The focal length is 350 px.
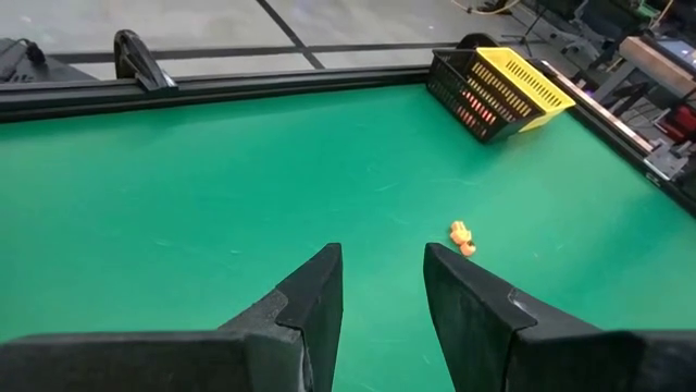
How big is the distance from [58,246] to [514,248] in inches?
15.13

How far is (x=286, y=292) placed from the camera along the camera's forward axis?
73mm

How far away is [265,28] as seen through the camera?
1953mm

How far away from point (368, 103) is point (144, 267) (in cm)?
30.9

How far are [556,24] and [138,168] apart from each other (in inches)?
170.00

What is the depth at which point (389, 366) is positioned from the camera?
244mm

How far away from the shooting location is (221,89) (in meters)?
0.34

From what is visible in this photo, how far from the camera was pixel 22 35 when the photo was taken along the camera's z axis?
4.280ft

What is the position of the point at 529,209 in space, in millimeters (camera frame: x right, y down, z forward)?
(213, 13, 422)

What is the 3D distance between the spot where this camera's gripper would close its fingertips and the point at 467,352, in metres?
0.04

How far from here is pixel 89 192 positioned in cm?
24.3

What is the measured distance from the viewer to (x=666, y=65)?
143.0 centimetres

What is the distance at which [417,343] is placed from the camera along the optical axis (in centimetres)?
26.2

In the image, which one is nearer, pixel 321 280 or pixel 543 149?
pixel 321 280

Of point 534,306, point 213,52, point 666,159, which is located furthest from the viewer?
point 213,52

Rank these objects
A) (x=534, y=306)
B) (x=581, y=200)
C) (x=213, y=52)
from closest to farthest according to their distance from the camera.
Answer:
1. (x=534, y=306)
2. (x=581, y=200)
3. (x=213, y=52)

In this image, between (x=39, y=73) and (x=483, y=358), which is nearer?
(x=483, y=358)

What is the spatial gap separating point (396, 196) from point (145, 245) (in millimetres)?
221

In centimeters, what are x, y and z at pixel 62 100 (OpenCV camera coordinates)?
(-22.3, -7.6, 26.9)

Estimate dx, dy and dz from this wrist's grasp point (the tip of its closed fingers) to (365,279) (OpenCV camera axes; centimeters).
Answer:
(0.1, 4.5, 17.1)

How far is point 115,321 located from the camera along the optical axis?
0.20 metres

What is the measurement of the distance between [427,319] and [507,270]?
116 mm

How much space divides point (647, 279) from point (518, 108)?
27.1 centimetres

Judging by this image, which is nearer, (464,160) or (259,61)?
(464,160)

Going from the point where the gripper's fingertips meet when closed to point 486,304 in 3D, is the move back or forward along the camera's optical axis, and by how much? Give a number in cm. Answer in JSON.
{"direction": "back", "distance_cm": 4.2}

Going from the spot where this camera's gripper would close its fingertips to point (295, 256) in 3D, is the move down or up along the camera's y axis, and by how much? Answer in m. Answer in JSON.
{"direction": "down", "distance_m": 0.025}

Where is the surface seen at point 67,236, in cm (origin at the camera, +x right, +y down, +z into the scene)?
(-17.9, 2.4, 22.1)
